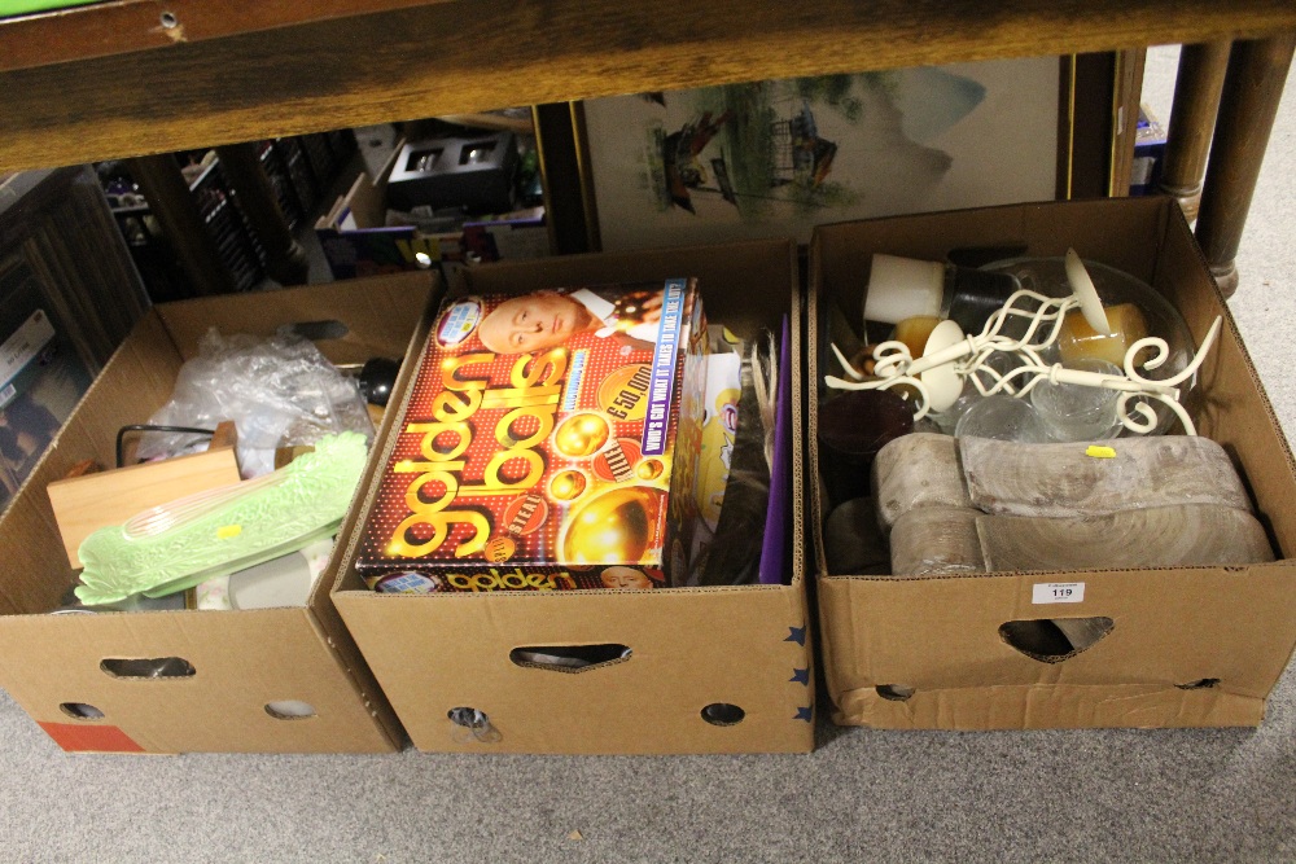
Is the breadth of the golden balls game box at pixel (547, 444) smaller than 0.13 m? No
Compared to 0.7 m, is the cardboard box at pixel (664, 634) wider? No
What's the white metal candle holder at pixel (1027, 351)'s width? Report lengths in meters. 0.13
